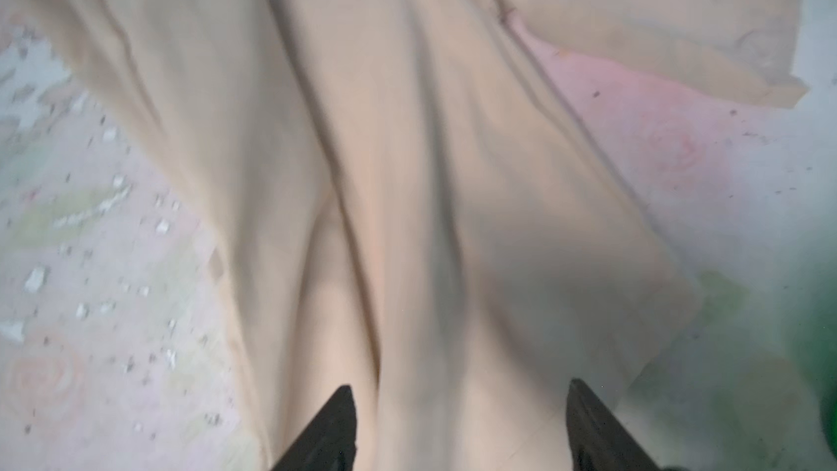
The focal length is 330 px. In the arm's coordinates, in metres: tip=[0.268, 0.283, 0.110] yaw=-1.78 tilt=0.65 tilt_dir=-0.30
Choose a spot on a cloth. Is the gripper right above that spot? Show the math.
Cloth: at (450, 267)
Spot straight below the gripper: (440, 334)
Offset right in the picture ~ 0.005 m
Offset up in the picture ~ 0.035 m
Picture right, in the arm's axes = (cos(yaw), sin(yaw)) = (cos(-1.78), sin(-1.78)) = (-0.208, -0.978)
Picture up, in the arm's axes = (-sin(yaw), cos(yaw)) = (0.978, -0.208)
Move = offset right * picture right + offset up * picture up = 0.005 * (-0.208, -0.978) + 0.035 * (0.978, -0.208) = (0.033, -0.012) m
Goal = tip + move = (0.268, 0.283) + (0.033, -0.012) = (0.301, 0.271) m
Length of the move = sqrt(0.033**2 + (-0.012)**2) = 0.035 m
Lined up (within 0.02 m)? 0.035 >= 0.02, so no
